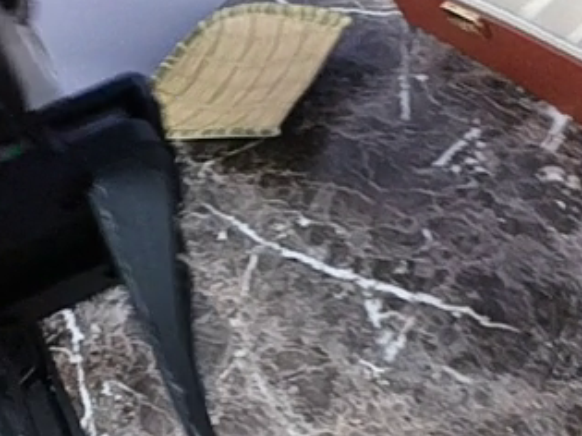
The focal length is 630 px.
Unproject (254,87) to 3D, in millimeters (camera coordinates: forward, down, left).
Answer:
(541, -113, 31)

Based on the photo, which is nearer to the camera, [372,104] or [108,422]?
[108,422]

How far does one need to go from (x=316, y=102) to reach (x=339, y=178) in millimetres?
91

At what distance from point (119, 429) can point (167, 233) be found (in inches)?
11.97

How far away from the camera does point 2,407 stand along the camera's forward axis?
0.473 ft

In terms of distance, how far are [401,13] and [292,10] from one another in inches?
4.13

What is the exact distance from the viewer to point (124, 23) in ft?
2.329

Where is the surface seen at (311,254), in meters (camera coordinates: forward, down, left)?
(0.410, 0.023, -0.013)

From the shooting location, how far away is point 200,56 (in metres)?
0.612

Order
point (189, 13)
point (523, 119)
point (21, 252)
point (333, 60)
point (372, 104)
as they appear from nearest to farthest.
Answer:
point (21, 252), point (523, 119), point (372, 104), point (333, 60), point (189, 13)

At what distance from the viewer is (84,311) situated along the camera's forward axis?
506 mm

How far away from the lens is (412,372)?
1.054 ft

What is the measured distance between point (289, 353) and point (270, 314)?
0.114 feet

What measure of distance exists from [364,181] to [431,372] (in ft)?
0.491

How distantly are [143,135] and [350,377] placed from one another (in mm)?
222

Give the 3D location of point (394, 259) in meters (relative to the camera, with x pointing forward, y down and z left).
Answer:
(0.372, 0.024, -0.061)

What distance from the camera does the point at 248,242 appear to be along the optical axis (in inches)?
17.63

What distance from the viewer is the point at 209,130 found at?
0.502 m

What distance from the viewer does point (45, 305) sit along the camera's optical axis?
0.187 metres

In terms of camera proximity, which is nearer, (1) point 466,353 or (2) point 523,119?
(1) point 466,353

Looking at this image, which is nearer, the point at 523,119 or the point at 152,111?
the point at 152,111

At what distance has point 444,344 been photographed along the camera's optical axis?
1.056 feet

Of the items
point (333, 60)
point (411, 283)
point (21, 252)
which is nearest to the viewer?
point (21, 252)
